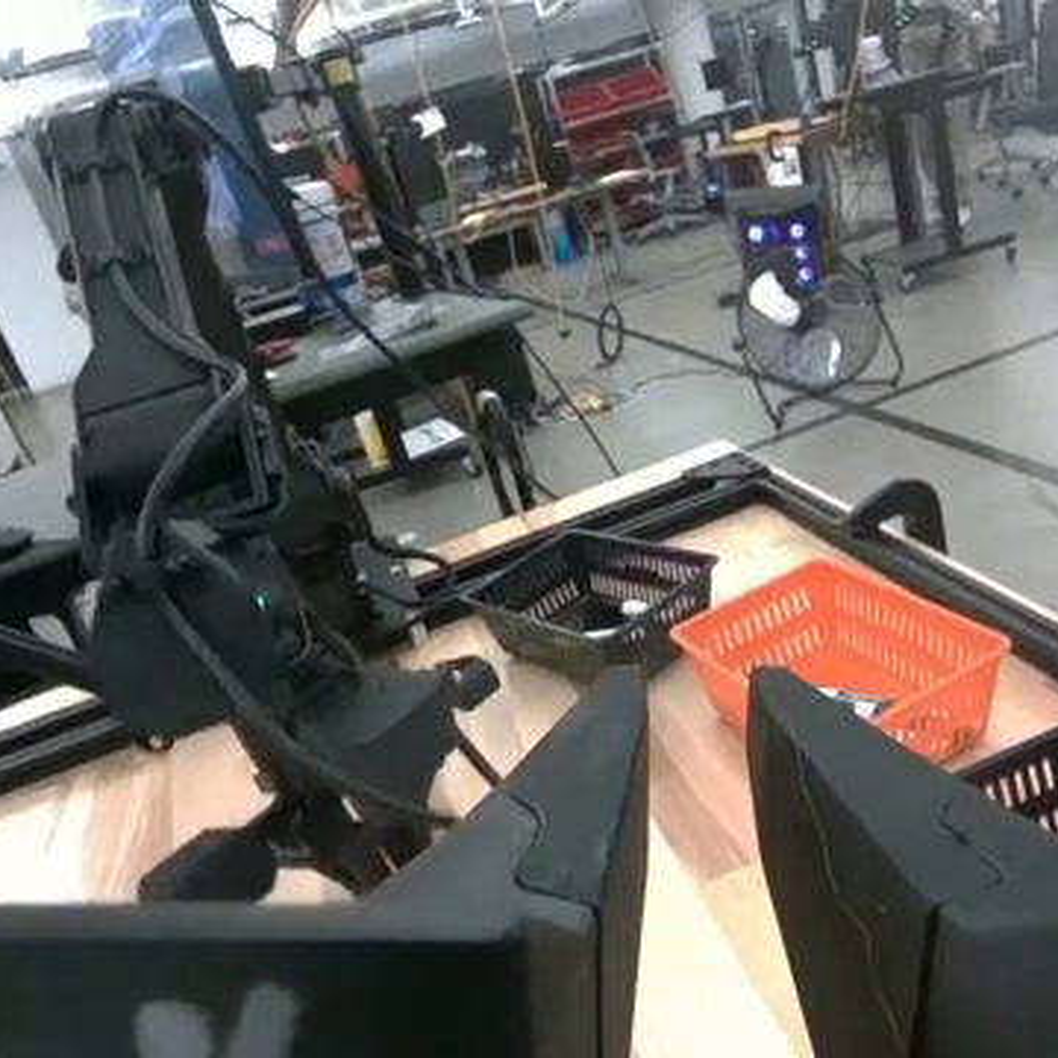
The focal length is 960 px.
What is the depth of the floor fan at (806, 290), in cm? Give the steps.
Real size ≈ 50.7 cm
Edge pixels: (740, 320), (861, 267)
Apparent size = √((861 − 740)² + (320 − 267)²) = 132 px
Distance from the camera = focal length × real size / apparent size = 960 × 50.7 / 132 = 368.7 cm
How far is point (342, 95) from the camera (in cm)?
147.4
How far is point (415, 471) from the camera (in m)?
3.62
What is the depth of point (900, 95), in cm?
461.3
